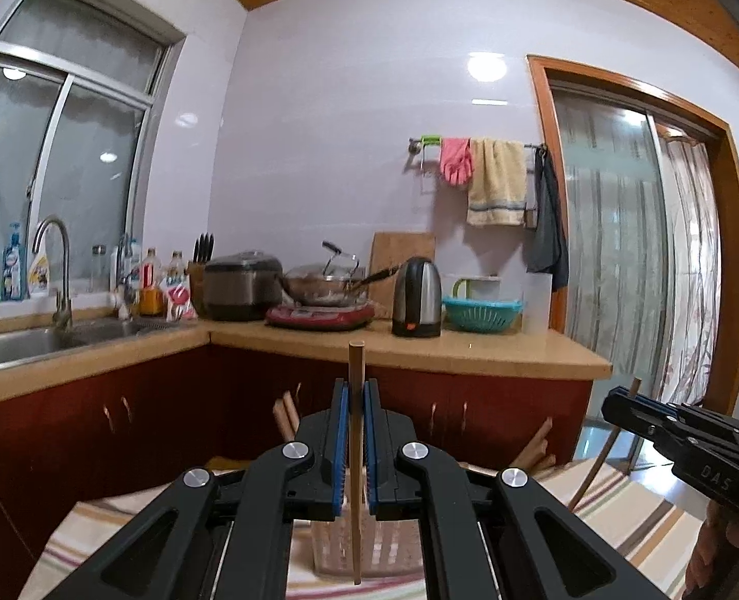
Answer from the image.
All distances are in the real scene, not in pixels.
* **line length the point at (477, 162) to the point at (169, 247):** 4.7 feet.
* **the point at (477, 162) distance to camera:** 3.6 feet.
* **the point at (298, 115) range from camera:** 4.6 feet.
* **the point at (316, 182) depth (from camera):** 4.6 feet.
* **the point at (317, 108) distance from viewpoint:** 4.5 feet.
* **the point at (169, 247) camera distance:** 4.3 feet.
